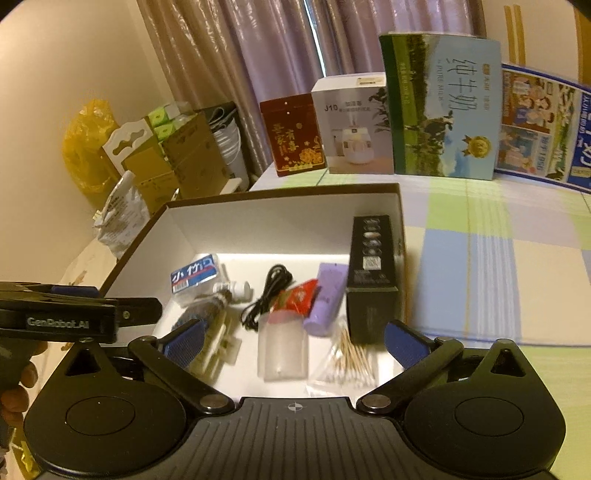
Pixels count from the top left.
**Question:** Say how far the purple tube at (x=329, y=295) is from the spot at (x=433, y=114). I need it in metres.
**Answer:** 0.344 metres

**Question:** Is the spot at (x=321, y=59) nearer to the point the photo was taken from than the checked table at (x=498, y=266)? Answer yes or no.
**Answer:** No

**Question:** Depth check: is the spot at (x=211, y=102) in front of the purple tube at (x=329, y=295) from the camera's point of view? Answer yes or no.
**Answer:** No

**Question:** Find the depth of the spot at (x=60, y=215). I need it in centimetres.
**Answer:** 107.3 centimetres

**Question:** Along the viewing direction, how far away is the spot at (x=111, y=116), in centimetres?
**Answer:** 106.0 centimetres

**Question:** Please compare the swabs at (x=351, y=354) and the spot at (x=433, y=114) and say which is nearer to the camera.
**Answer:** The swabs at (x=351, y=354)

